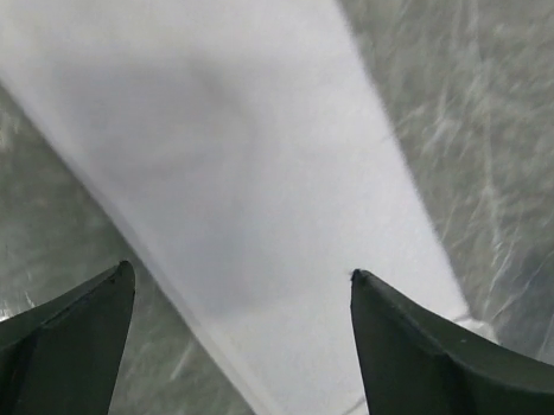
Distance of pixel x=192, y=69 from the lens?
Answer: 25.4 centimeters
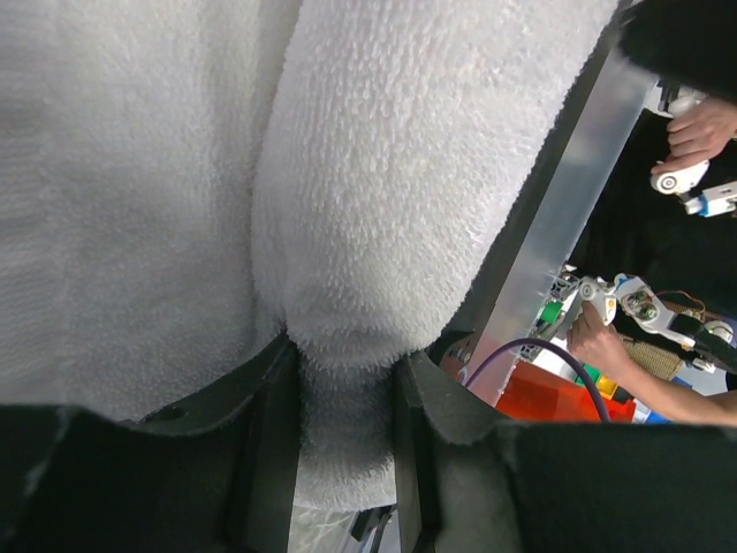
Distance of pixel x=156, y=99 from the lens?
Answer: 9.0 centimeters
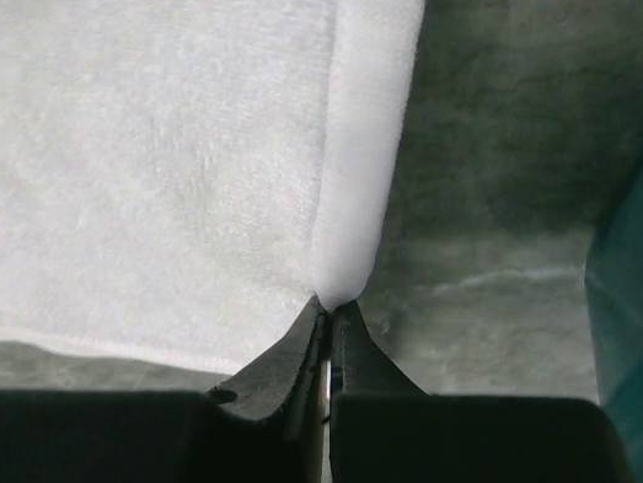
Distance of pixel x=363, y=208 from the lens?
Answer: 15.1 centimeters
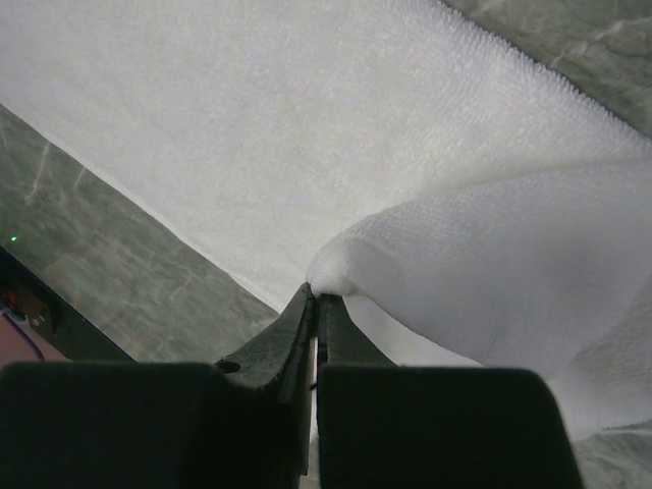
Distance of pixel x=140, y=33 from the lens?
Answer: 17.8 centimeters
